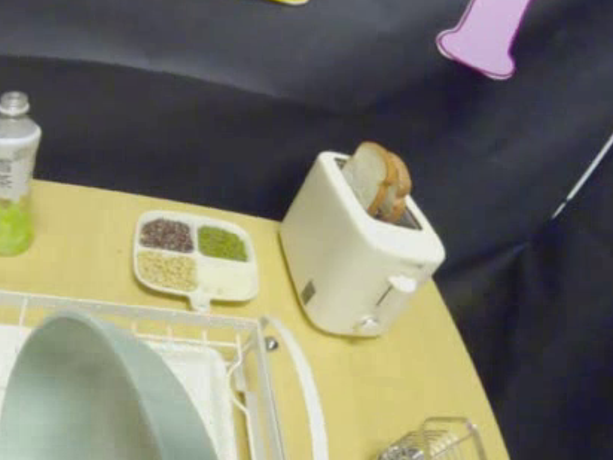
1. Which one is closer to the lens, the surface at (164, 410) or the surface at (393, 186), in this image?
surface at (164, 410)
2. What's the camera depth reading for the surface at (528, 314), in cm? Digits only.
98.4
3. Let me know the depth of the surface at (314, 104). In cm, please. Digits only.
76.3
